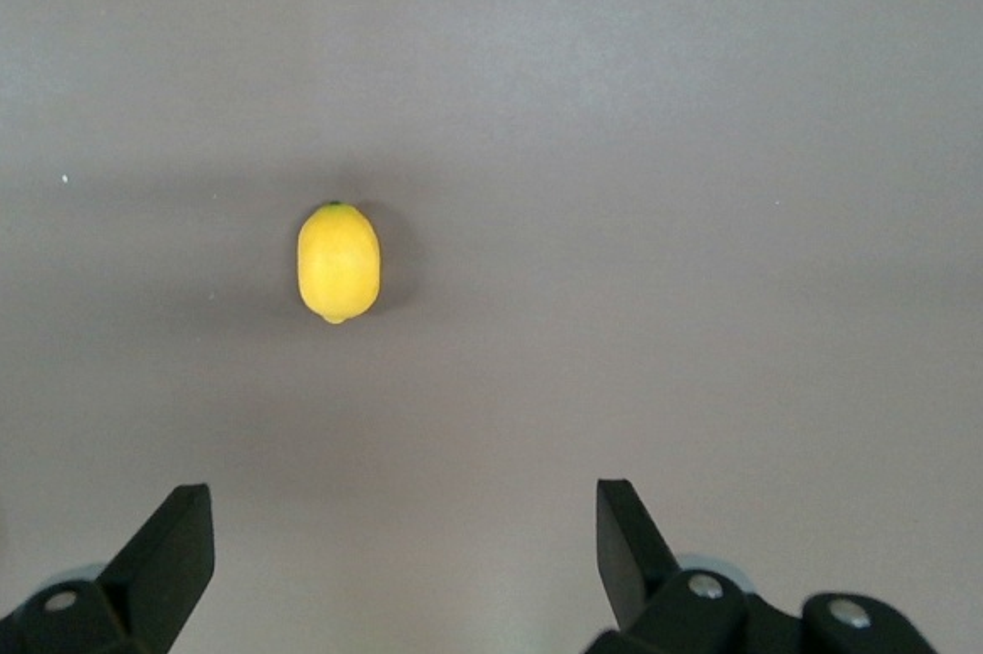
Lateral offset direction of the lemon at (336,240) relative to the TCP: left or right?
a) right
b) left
b
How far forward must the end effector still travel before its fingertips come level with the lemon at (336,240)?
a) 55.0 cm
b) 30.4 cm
b
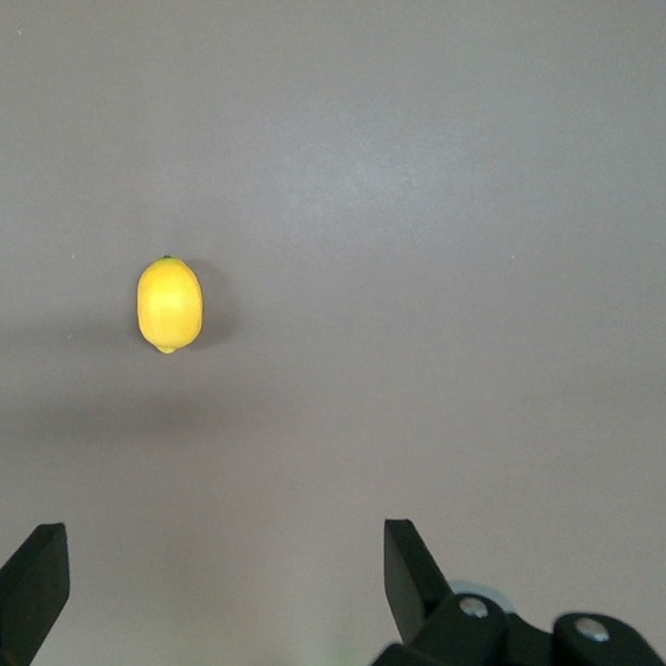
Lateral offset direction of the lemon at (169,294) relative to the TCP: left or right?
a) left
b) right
a
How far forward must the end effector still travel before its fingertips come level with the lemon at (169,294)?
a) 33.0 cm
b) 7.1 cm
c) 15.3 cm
a
